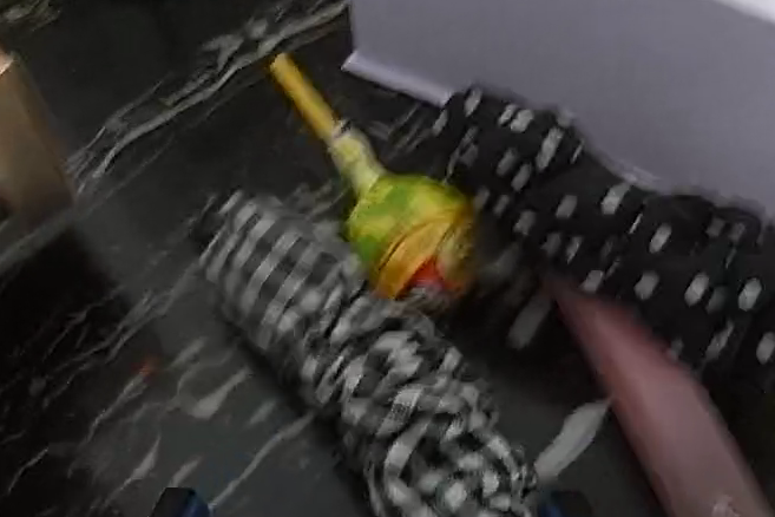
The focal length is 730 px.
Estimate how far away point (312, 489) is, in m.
0.132
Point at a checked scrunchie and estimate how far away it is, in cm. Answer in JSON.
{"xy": [389, 380], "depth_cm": 11.5}
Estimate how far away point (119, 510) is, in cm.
13.2
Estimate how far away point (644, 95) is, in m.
0.149
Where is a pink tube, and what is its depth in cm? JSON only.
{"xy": [696, 463], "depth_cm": 11.7}
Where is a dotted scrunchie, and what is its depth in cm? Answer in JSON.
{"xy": [684, 239], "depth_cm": 11.5}
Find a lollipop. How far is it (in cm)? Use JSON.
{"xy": [407, 233], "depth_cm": 13.6}
